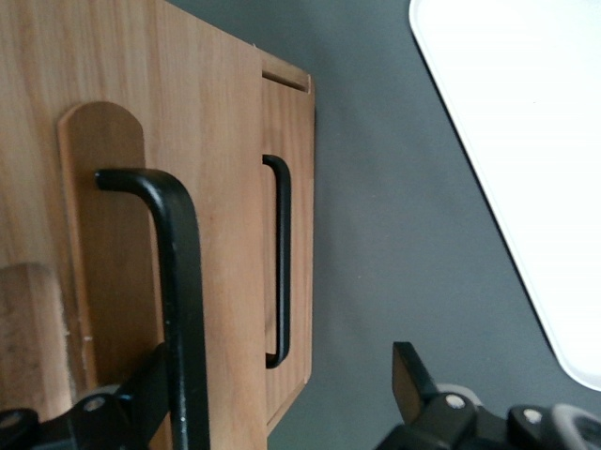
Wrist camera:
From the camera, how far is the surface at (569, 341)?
314 millimeters
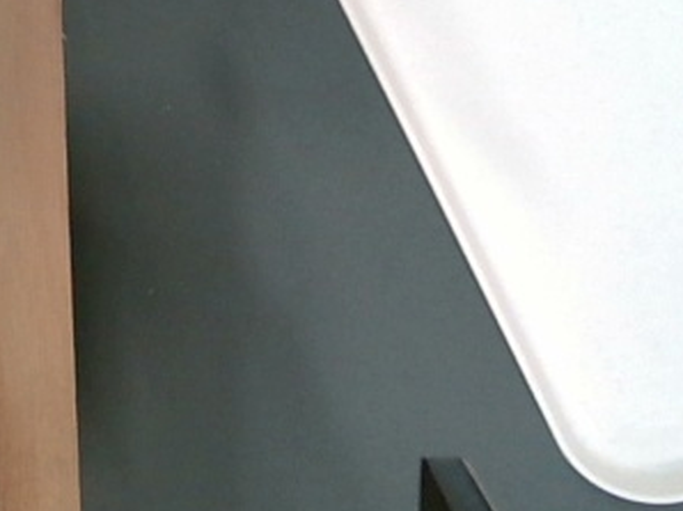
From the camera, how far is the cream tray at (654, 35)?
345 millimeters
